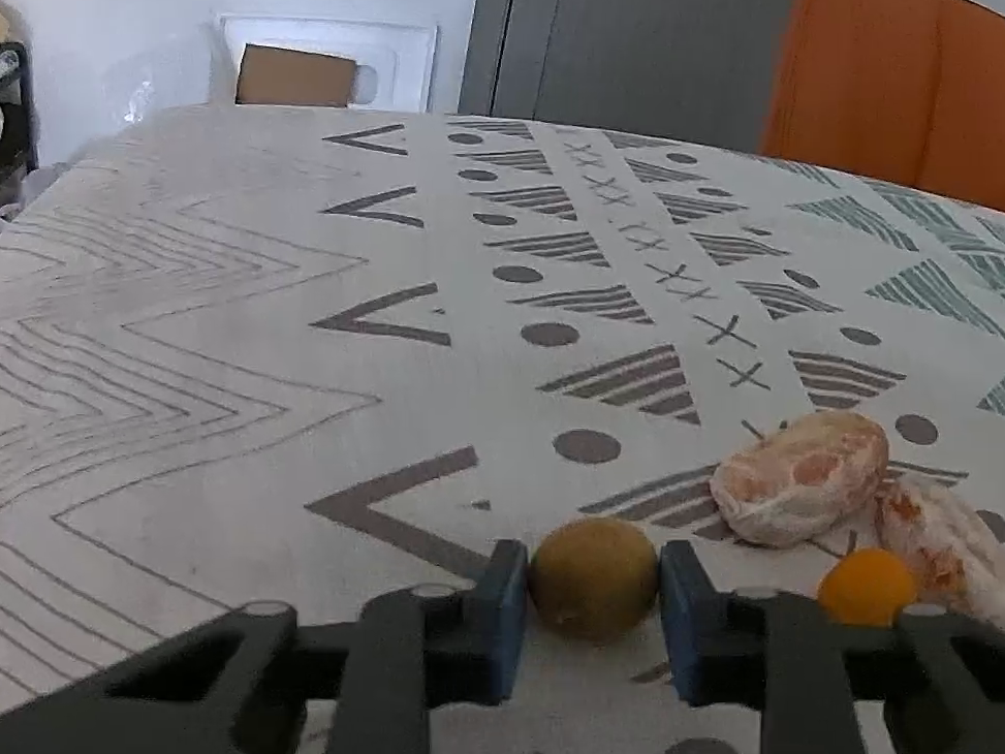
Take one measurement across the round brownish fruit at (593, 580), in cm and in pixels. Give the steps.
Real span ≈ 2.5 cm
Opposite edges: (593, 519), (593, 641)
Span in the image = 641 - 519 = 122 px
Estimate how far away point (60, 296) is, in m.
0.21
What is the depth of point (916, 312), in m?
0.33
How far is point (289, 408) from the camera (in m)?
0.20
